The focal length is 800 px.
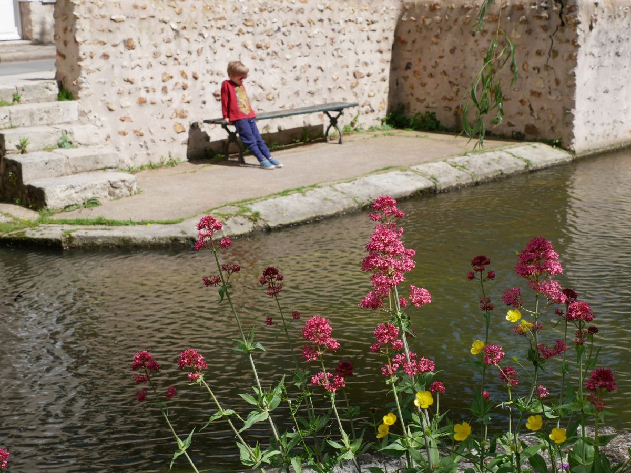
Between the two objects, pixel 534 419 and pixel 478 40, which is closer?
pixel 534 419

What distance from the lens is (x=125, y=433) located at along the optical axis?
141 inches

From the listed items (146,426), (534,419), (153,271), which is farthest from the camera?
(153,271)

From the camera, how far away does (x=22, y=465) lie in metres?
3.33

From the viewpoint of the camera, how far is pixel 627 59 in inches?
442

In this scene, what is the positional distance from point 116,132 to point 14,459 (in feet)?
20.0

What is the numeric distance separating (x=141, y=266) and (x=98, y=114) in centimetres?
332

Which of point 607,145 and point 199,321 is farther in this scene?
point 607,145

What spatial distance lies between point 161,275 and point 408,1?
772 centimetres

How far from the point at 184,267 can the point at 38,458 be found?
2784mm

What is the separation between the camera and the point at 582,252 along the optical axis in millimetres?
6180

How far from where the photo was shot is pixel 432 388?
2.50 metres

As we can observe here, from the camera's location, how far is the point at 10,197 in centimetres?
780

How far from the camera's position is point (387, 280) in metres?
2.37

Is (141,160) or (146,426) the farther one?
(141,160)

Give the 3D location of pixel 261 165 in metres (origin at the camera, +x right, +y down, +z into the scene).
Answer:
(-0.63, -0.84, 9.37)

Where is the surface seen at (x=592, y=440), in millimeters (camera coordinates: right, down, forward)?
(800, 591, 2299)

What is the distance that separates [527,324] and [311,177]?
628cm

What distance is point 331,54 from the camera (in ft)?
36.9

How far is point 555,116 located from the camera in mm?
10641

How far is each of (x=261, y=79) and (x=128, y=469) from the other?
25.5 ft

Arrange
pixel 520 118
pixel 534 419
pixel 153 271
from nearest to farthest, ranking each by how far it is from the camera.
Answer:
1. pixel 534 419
2. pixel 153 271
3. pixel 520 118

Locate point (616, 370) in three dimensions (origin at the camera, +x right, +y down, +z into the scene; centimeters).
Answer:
(154, 69, 407)
